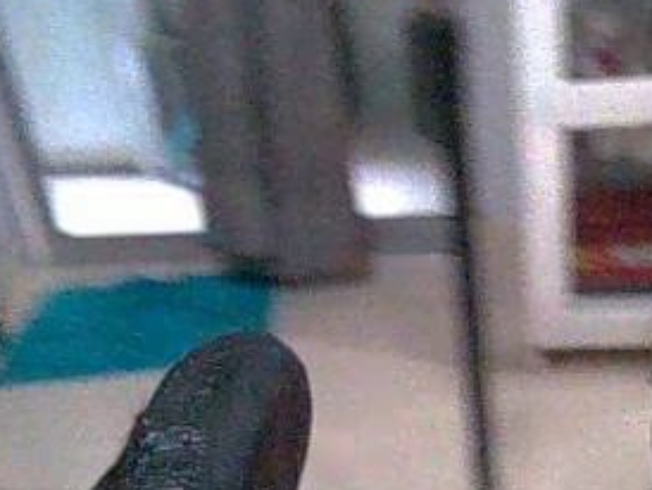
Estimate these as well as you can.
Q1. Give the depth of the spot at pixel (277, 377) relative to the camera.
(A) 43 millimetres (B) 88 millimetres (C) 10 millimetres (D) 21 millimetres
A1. (B)

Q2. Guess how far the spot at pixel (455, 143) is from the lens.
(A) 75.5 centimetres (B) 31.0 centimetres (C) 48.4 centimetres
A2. (A)

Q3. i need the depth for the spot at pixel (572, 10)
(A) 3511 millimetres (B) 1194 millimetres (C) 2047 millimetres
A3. (B)

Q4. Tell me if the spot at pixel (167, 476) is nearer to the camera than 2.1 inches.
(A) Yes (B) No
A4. (B)

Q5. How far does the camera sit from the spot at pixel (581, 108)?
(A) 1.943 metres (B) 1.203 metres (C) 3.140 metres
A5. (B)

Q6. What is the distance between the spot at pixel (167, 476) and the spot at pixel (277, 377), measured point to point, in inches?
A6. 0.8 inches

